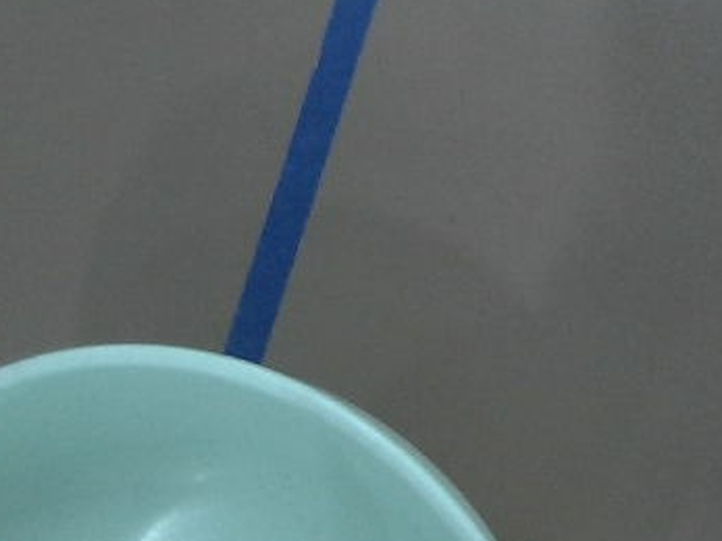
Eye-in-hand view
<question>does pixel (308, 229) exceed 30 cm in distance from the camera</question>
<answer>No</answer>
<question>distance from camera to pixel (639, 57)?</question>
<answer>Roughly 19.5 cm</answer>
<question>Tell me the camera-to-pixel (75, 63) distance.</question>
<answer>Roughly 24.6 cm</answer>
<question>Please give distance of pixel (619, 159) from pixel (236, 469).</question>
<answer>Roughly 10.1 cm</answer>
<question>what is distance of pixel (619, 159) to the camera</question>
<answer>Roughly 19.6 cm</answer>
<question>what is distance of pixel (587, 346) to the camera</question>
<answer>Roughly 19.8 cm</answer>
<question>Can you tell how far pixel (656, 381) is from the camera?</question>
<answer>Roughly 19.2 cm</answer>
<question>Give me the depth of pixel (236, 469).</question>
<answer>Roughly 19.8 cm</answer>
